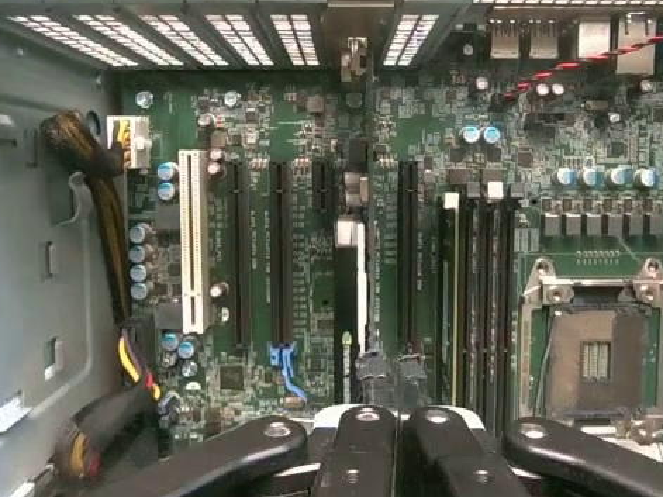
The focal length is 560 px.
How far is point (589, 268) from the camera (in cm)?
27.4
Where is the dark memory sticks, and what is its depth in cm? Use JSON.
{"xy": [480, 292], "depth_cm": 27.1}
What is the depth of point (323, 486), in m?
0.08
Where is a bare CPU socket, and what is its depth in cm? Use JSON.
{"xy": [591, 355], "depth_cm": 27.6}
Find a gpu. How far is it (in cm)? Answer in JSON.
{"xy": [348, 261], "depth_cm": 19.9}
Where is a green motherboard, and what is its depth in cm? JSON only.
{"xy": [263, 107], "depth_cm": 26.6}
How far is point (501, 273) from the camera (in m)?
0.27
